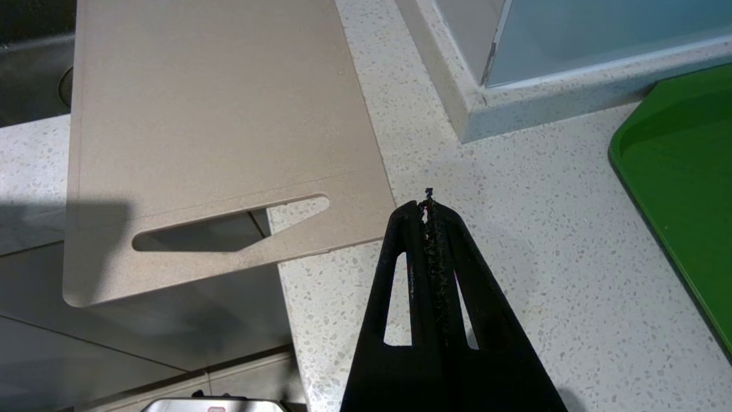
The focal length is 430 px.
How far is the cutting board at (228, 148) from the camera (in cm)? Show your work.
Actual size ≈ 23.9 cm
Edges: (70, 148), (377, 148)
Size in the image = 377 - 70 = 307 px
Distance = focal length * actual size / size in the image = 430 * 23.9 / 307 = 33.5 cm
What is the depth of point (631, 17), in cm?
30.3
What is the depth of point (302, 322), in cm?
29.7
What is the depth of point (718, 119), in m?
0.367
